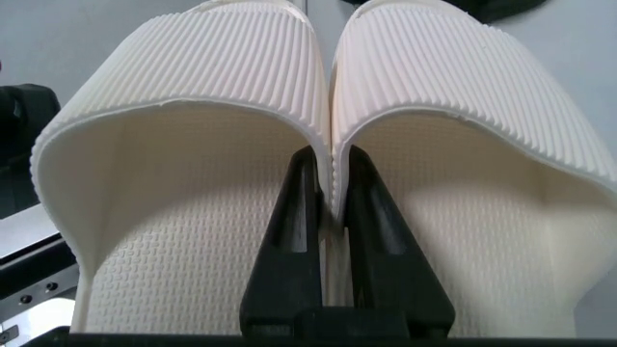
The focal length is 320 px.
* **range to the surface at (x=523, y=32):** 36.1 cm
